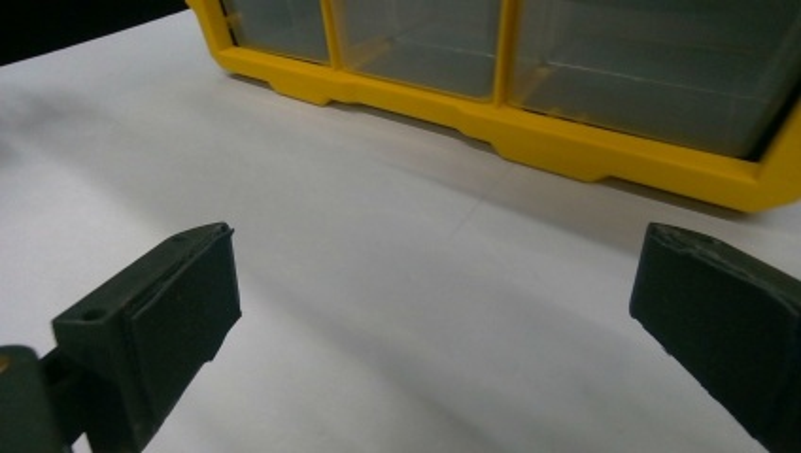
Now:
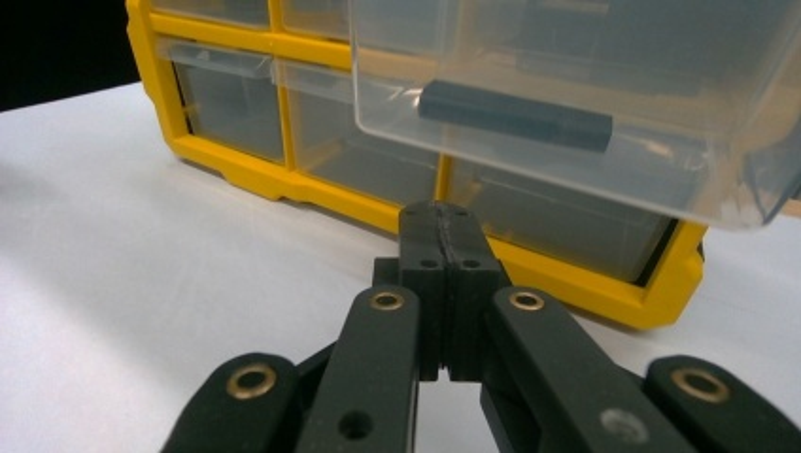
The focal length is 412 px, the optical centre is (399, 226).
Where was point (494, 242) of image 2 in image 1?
[565, 124]
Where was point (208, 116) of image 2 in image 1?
[251, 26]
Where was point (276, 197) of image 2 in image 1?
[324, 101]
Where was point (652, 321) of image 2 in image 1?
[766, 202]
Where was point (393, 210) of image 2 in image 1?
[448, 99]
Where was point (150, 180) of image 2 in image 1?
[200, 95]
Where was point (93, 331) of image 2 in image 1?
[154, 228]
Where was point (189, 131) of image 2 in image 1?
[234, 42]
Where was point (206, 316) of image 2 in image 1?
[259, 212]
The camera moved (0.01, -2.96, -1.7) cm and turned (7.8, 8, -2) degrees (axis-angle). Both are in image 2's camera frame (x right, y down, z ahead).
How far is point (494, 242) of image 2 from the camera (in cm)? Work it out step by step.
In image 1: (565, 124)
Lens distortion: small
With the camera's turn undone = (565, 124) rotated by (-7.8, -8, 2) degrees = (501, 190)
Disparity in y = 190 − 242 = -52 px
Pixels from centre = 190 − 226 = -36 px
Depth = (focal length × move down − pixels from centre × move ahead) / disparity = (412 × (-2.96) − (-36) × (-1.7)) / (-52) = (-1219.52 − 61.2) / (-52) = -1280.72 / (-52) = 24.6 cm
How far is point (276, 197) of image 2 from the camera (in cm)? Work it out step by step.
In image 1: (324, 101)
Lens distortion: small
With the camera's turn undone = (324, 101) rotated by (-7.8, -8, 2) degrees = (270, 153)
Disparity in y = 153 − 197 = -44 px
Pixels from centre = 153 − 226 = -73 px
Depth = (focal length × move down − pixels from centre × move ahead) / disparity = (412 × (-2.96) − (-73) × (-1.7)) / (-44) = (-1219.52 − 124.1) / (-44) = -1343.62 / (-44) = 30.5 cm
